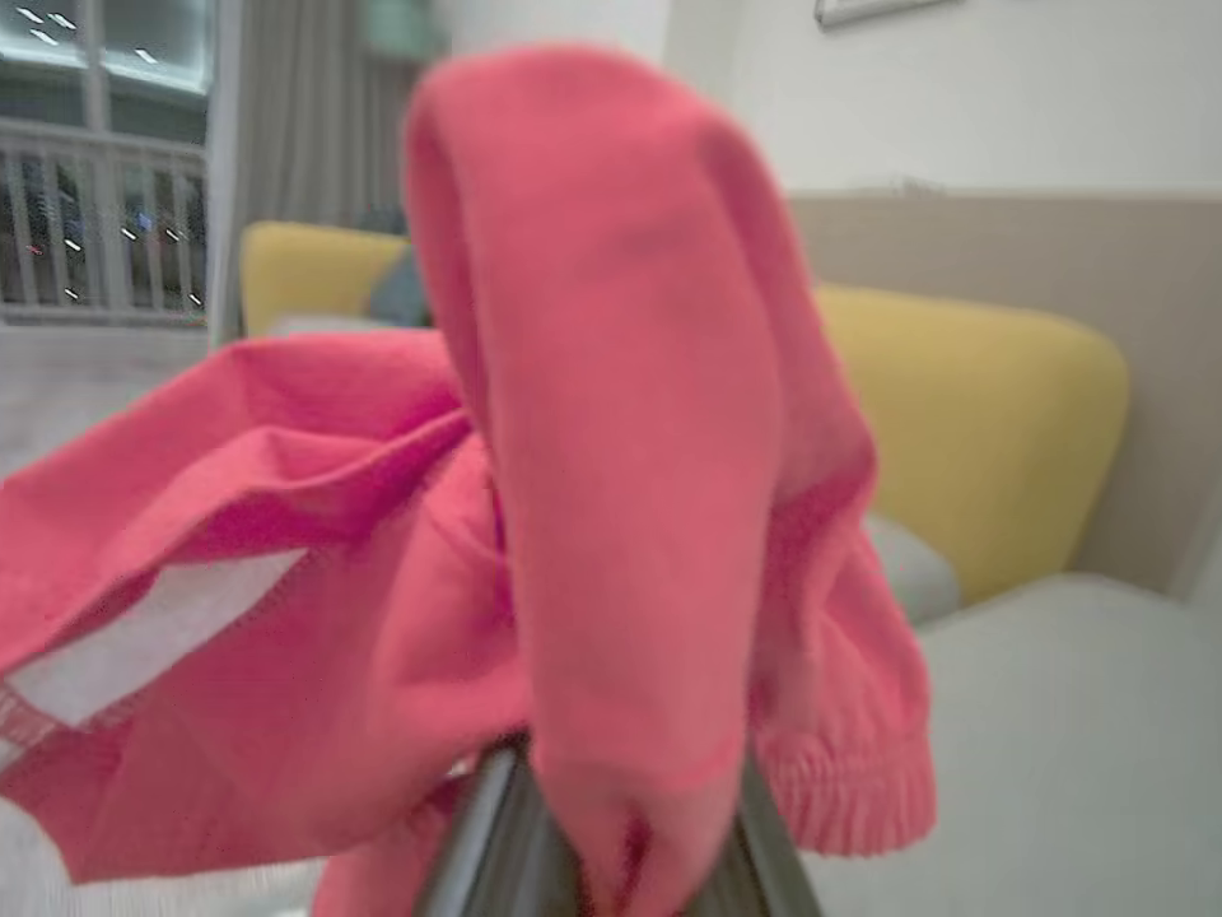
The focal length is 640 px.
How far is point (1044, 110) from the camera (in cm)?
147.9
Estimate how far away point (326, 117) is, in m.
3.319
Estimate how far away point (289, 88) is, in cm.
319.5
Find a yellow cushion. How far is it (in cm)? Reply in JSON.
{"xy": [312, 265], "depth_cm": 258.7}
